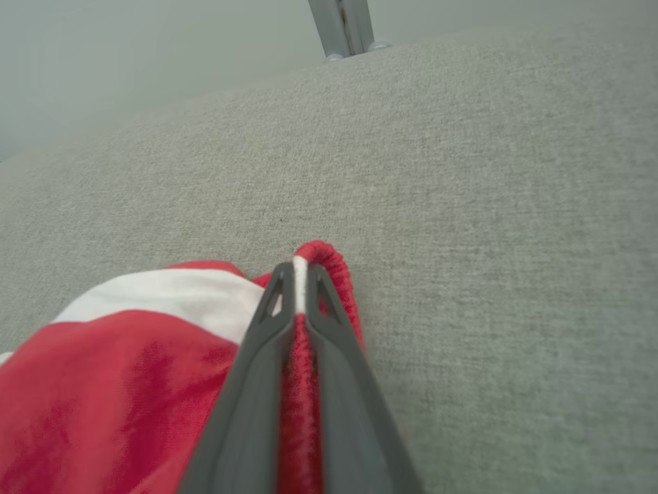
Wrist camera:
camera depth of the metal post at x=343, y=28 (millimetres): 492
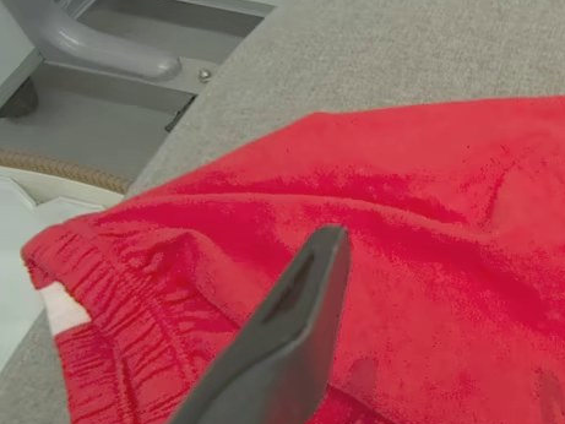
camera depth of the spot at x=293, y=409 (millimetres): 84
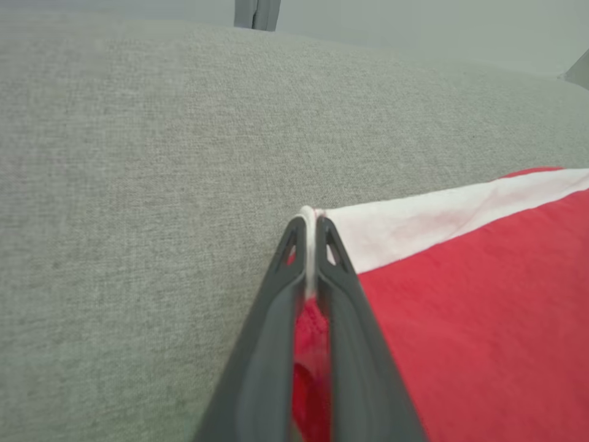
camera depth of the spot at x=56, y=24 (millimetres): 188
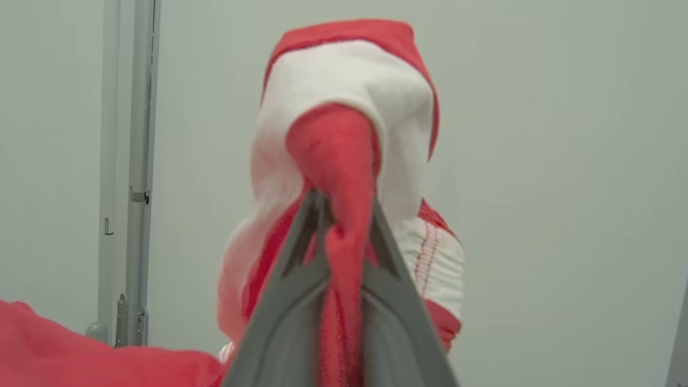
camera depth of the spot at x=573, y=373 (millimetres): 557
